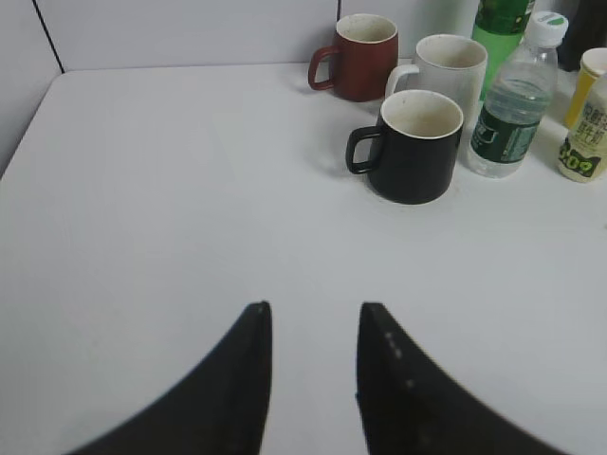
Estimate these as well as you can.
For this image, is the camera closer to the spot at pixel <31, 411> or not, when compared with the spot at pixel <469, 115>? True or false?
Answer:
true
What depth does the camera see the spot at pixel <487, 191> at? Tell me briefly.
Answer:
Estimated at 19.7in.
How far does the spot at pixel <173, 103> lie from the point of view of this shot? Answer in a sentence.
Answer:
The spot at pixel <173, 103> sits about 24.2in away.
Say the depth of the spot at pixel <600, 147>. Tell me briefly.
Answer:
Around 18.8in.
If you measured from the camera, would the spot at pixel <434, 301> or the spot at pixel <140, 434> be closer? Tell me briefly.
Answer:
The spot at pixel <140, 434>, by the look of it.
